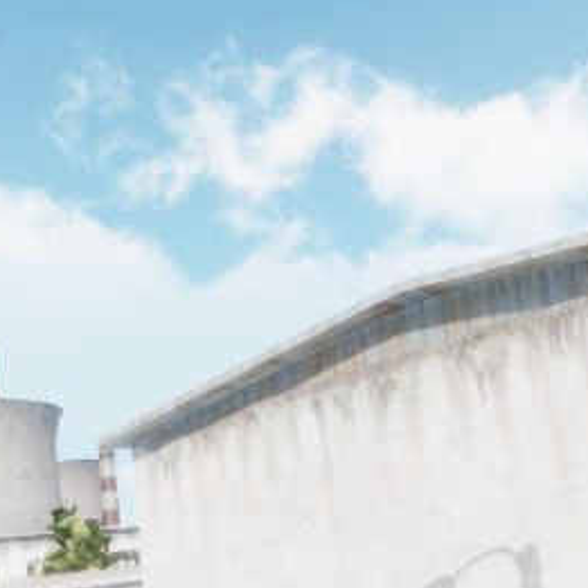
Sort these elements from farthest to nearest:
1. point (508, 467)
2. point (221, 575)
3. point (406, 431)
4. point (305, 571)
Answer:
point (221, 575)
point (305, 571)
point (406, 431)
point (508, 467)

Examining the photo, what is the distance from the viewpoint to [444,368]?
11561 mm

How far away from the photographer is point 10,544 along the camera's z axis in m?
58.1

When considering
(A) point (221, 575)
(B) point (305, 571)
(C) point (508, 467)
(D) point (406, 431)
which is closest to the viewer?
(C) point (508, 467)

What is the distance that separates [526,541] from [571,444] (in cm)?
162

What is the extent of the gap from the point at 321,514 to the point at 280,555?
128cm

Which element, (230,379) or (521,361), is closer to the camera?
(521,361)

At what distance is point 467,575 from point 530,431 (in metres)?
2.51

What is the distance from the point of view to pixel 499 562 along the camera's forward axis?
10127mm

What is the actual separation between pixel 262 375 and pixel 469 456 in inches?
193

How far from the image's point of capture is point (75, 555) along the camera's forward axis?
4311 cm

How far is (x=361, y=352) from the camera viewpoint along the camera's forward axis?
1288cm

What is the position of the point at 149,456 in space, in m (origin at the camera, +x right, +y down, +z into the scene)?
(-3.08, 3.71, 16.61)

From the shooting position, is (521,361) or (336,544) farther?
(336,544)

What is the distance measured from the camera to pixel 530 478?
10065mm

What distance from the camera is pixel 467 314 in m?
11.5

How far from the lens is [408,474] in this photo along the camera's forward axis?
1164 cm

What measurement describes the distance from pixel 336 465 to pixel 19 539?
53.2 meters

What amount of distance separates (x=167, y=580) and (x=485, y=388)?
858 centimetres

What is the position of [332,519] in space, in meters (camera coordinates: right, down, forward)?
(0.70, 4.07, 12.60)

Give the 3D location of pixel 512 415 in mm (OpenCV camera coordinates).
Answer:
(3347, 1871, 10501)

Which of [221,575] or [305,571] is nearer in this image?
[305,571]

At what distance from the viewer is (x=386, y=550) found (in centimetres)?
1164
